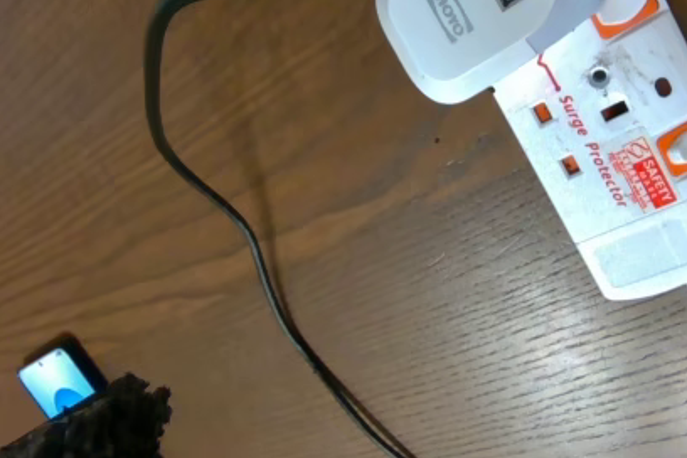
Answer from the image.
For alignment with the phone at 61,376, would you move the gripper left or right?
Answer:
left
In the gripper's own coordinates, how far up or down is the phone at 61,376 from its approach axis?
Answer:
19.9 cm down
